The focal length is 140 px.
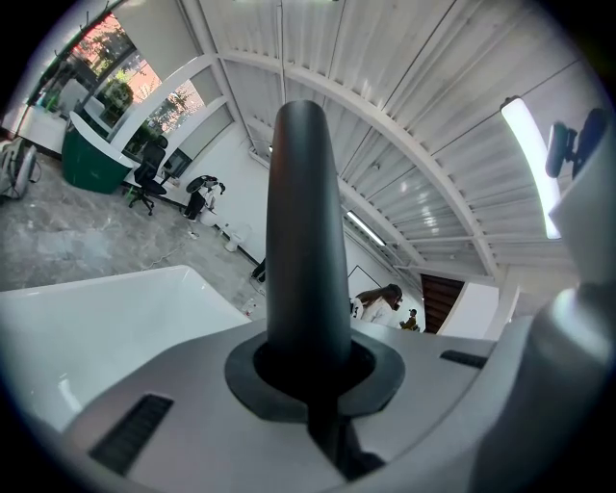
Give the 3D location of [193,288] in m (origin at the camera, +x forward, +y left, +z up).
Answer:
(0.884, 0.846, -0.346)

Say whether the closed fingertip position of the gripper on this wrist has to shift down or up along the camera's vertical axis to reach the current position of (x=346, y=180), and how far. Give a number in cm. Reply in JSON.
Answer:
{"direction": "up", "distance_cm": 132.3}

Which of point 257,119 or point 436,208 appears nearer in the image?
point 436,208

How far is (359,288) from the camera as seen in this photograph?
9.473ft

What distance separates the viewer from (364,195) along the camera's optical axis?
2817mm

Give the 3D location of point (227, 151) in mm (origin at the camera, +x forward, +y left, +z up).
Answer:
(3227, 2161, 2423)

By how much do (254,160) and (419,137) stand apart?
446.4 cm

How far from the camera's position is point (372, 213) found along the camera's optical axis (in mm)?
2860

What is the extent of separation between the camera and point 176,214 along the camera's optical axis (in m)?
2.604

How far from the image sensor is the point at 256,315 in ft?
6.838

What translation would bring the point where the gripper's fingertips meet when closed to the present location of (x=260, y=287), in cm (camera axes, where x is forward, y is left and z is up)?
(297.0, 108.1, -97.0)

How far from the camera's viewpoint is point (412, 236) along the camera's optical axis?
265.1 centimetres

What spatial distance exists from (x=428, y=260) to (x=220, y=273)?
441.2cm

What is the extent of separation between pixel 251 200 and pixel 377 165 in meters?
3.570

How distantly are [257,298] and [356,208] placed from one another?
9.920 ft

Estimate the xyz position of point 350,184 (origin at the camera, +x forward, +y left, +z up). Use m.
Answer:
(2.806, -0.876, 1.185)

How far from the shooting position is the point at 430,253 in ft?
8.428

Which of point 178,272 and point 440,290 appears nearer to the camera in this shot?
point 178,272

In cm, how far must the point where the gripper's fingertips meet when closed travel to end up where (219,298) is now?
115.4

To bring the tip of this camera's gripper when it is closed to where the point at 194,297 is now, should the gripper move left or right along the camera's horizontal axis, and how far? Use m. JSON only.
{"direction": "left", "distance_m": 0.831}

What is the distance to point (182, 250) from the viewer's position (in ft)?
6.250

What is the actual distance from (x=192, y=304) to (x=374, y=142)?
8.450ft

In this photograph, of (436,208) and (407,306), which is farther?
(407,306)

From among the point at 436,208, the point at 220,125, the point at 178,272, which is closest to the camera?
the point at 178,272

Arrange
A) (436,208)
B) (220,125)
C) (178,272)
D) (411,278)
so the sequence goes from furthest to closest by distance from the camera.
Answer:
1. (411,278)
2. (220,125)
3. (436,208)
4. (178,272)

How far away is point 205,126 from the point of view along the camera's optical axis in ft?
7.535

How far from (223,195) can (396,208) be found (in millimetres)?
4642
